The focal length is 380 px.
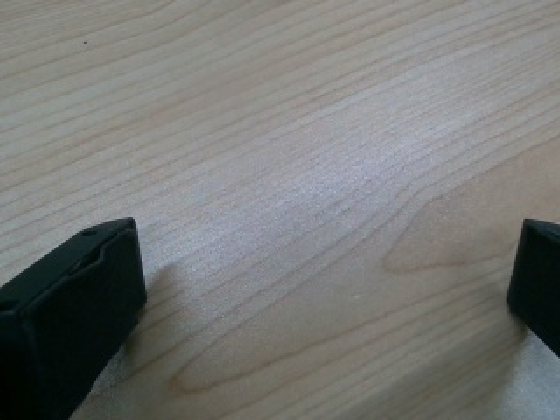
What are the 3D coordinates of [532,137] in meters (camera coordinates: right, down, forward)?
(0.080, -0.023, 0.117)

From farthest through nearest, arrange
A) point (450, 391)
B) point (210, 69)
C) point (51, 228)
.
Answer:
1. point (210, 69)
2. point (51, 228)
3. point (450, 391)

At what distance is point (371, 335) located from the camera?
92 mm

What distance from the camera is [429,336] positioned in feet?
0.300

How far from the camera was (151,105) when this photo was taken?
0.411ft

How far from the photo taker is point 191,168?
11.4cm

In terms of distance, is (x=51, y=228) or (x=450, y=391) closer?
(x=450, y=391)

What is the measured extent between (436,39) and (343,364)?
0.389 ft

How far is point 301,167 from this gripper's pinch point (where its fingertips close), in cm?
2.1

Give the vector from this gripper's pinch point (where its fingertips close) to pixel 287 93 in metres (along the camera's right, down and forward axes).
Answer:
(-0.010, -0.046, 0.014)

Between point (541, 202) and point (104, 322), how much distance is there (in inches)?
4.59

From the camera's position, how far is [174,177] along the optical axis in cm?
11.3

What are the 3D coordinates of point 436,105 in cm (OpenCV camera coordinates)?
(5.2, -3.4, 12.3)

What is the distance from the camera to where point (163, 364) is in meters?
0.090

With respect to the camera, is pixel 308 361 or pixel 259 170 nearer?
pixel 308 361

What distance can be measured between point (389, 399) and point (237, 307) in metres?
0.042

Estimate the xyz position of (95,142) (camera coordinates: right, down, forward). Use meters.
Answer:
(-0.057, -0.021, 0.119)

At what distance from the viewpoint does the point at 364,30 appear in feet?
0.460

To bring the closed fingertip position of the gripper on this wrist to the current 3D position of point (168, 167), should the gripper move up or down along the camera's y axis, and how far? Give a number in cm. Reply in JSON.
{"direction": "up", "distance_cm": 2.0}

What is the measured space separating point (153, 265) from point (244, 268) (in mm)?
24

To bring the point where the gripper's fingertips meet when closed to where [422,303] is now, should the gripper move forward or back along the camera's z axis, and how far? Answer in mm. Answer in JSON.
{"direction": "back", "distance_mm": 18}

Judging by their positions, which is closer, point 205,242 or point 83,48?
point 205,242

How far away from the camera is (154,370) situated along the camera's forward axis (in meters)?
0.090

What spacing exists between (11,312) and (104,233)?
0.025 metres

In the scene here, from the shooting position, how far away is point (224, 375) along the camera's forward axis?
3.50 inches

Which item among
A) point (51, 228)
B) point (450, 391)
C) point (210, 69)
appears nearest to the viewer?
point (450, 391)

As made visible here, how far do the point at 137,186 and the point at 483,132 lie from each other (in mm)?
108
